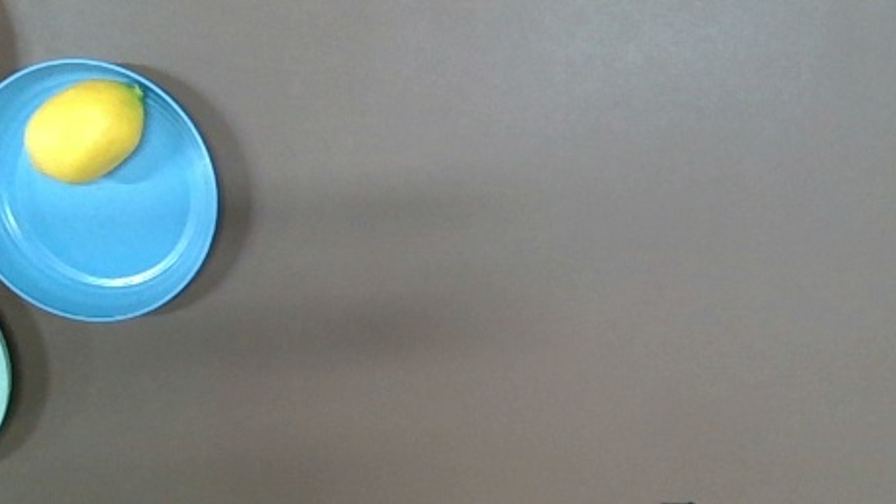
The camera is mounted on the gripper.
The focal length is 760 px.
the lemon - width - 8 centimetres
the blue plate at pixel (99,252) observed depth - 59 centimetres
